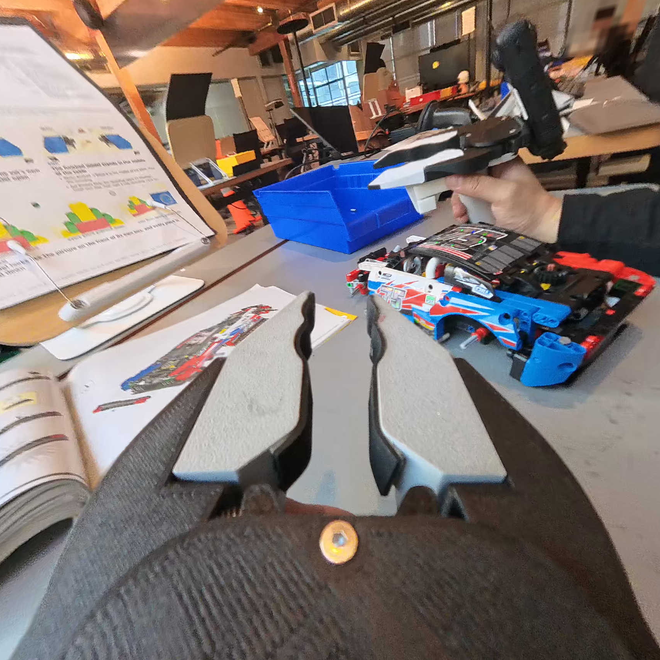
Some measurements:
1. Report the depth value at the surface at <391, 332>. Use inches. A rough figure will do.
I'd say 4 inches.
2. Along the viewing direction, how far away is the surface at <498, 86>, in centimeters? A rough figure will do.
Its depth is about 369 centimeters.
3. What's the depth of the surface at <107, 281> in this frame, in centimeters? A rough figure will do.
Depth: 40 centimeters.
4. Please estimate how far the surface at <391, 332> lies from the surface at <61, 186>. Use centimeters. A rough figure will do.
It's about 50 centimeters.
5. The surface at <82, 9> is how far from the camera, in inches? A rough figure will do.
The depth is 184 inches.
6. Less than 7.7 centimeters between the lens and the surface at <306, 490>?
nope
